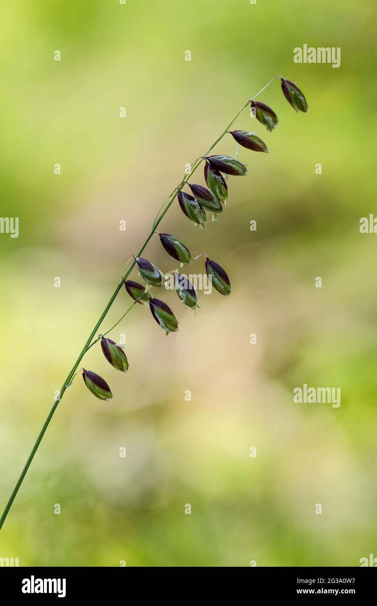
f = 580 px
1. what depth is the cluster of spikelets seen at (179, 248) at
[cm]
10.3
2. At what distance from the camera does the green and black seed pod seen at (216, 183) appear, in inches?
4.1
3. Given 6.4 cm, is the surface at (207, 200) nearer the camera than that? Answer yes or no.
no
